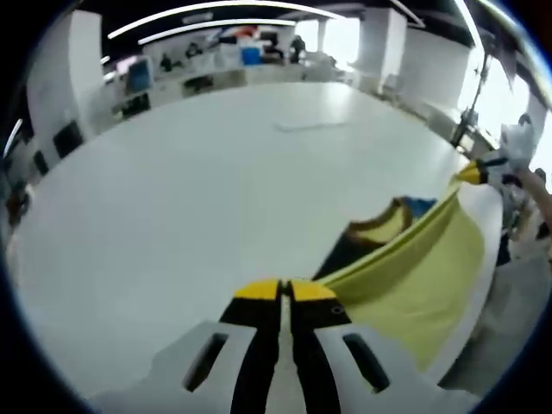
Q1. The table @ (172, 224) vs the garment @ (414, 276): is the first one nearer the camera? Return a boolean.
A1. false

Q2. I'd like the distance from the camera to the spot at (159, 130). (Unit: meters)
A2. 0.448 m

Q3. What distance is the spot at (378, 237) from the camera at (meters)?
A3. 0.227 m

Q4. Is the spot at (222, 295) less than 0.07 m from the camera? Return a boolean.
A4. false

Q5. I need to know which is nearer the camera, the spot at (151, 291) or the spot at (399, 172).
A5. the spot at (151, 291)

Q6. Depth of the spot at (389, 230) from the viewer (meters)?
A6. 0.235 m

Q7. Please determine how far apart the table @ (172, 224) and the garment @ (414, 276) are. (Unit: meters)
A7. 0.331 m

